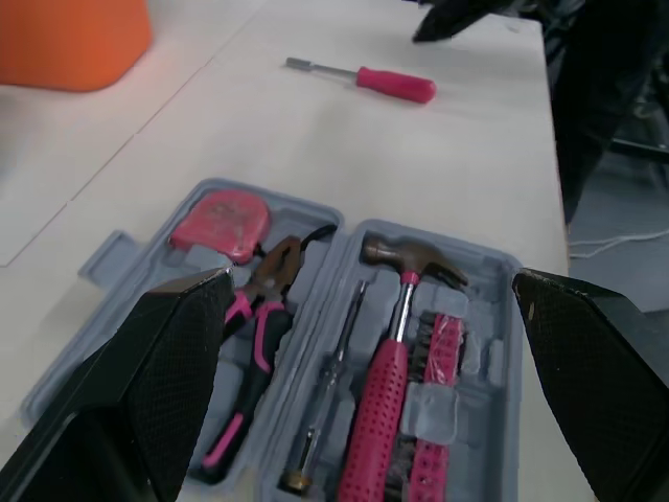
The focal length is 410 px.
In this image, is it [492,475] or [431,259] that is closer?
[492,475]

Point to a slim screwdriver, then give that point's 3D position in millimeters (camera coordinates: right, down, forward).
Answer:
(335, 366), at (-1, 67, 237)

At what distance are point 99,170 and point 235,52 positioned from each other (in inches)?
9.38

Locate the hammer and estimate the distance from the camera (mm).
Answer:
(392,355), 239 mm

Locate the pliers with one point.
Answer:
(256, 303)

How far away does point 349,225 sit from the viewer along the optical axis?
324mm

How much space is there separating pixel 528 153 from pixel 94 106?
43.8 cm

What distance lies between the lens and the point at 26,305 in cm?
26.5

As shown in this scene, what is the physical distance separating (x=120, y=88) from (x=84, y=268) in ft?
0.91

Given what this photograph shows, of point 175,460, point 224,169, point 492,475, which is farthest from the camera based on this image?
point 224,169

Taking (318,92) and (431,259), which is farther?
(318,92)

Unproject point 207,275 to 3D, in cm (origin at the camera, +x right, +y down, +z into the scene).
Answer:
(-2.7, 0.5, 8.6)

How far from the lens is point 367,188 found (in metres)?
0.35

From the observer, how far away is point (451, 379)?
0.764 feet

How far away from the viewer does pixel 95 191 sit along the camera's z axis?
33.5 cm

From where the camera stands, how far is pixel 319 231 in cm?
30.0

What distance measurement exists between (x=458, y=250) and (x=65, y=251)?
0.28 metres

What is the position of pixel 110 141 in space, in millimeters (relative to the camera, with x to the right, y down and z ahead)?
(-210, -101, 379)

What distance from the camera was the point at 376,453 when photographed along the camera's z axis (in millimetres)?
205

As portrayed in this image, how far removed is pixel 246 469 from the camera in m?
0.20
